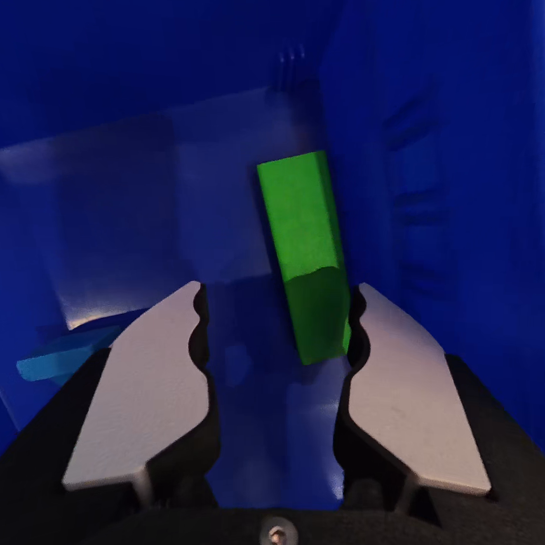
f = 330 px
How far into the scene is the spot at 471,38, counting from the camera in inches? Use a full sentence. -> The spot at 471,38 is at a depth of 2.8 inches.
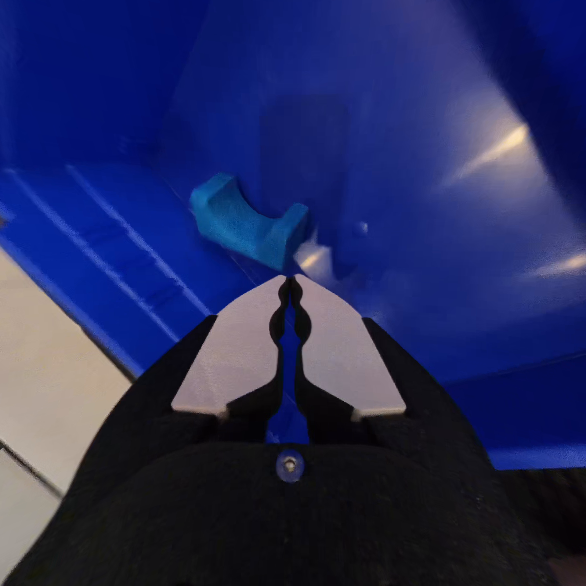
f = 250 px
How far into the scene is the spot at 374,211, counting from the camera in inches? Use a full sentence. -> The spot at 374,211 is at a depth of 5.6 inches.
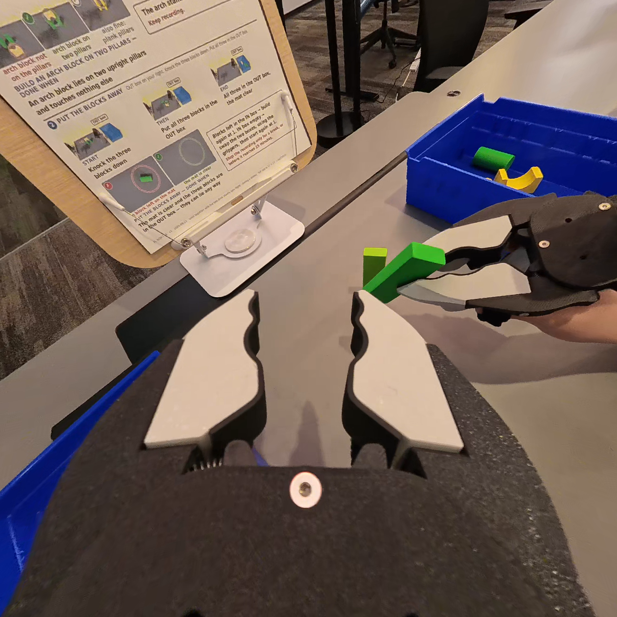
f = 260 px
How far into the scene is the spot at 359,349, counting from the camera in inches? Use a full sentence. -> The spot at 359,349 is at a depth of 3.9 inches.
